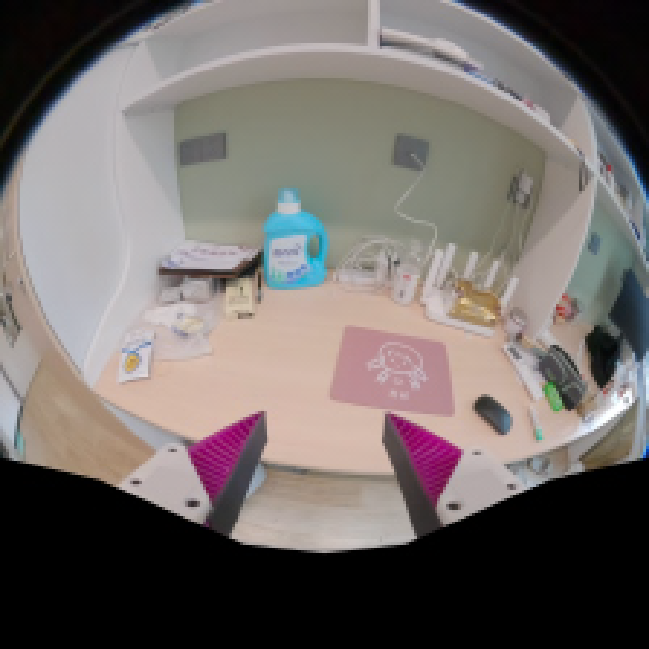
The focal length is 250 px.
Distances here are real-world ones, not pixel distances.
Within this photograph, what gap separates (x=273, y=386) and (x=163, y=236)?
59.0 cm

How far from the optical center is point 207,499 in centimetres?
6.5

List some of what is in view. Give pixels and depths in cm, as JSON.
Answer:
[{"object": "desk", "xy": [291, 372], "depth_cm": 51.4}]

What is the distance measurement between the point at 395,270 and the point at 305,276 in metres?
0.258

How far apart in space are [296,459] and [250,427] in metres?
0.297

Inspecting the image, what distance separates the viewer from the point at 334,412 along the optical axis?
450 millimetres

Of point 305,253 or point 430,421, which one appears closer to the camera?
point 430,421

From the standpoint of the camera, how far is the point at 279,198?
1.863 feet

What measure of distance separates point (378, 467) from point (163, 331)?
1.881ft

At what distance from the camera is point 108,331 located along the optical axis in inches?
18.44

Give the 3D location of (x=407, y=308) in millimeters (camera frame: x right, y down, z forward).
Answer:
(232, -43, 692)

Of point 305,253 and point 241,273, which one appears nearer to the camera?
point 305,253

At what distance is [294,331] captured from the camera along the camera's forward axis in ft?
1.969

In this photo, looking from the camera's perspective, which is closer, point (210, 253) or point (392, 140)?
point (392, 140)

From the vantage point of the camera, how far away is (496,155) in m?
0.463

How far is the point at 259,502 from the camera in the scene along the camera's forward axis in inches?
34.31

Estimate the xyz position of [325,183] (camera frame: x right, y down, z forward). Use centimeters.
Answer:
(0.3, -38.6, 62.7)

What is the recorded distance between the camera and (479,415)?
443 mm
